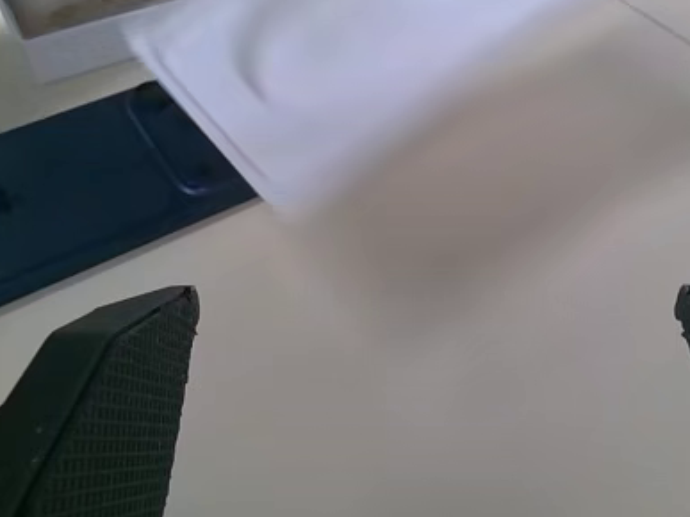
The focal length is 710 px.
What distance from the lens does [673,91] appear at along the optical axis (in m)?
0.27

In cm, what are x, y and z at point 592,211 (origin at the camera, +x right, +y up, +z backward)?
(8.4, 1.6, -23.5)

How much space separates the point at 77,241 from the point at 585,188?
0.17 meters

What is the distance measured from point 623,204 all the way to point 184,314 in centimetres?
18.3

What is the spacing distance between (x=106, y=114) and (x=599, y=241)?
182mm

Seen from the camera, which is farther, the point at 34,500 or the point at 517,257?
the point at 517,257

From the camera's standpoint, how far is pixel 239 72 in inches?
7.98

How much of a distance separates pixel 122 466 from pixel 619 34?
0.957ft

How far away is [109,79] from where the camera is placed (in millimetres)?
303

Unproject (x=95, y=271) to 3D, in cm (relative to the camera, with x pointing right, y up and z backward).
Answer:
(-8.2, -0.4, -23.5)

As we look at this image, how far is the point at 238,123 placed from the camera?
7.68 inches

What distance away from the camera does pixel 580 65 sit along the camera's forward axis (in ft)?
0.94

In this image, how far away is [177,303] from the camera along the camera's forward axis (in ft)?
0.31

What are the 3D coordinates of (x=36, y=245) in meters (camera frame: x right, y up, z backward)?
(-0.099, 0.004, -0.230)

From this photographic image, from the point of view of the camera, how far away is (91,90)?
11.77 inches

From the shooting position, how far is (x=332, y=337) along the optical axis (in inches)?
8.29

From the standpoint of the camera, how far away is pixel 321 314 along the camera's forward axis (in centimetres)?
21.6

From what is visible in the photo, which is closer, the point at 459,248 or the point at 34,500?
the point at 34,500

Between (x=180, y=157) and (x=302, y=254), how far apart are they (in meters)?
0.06
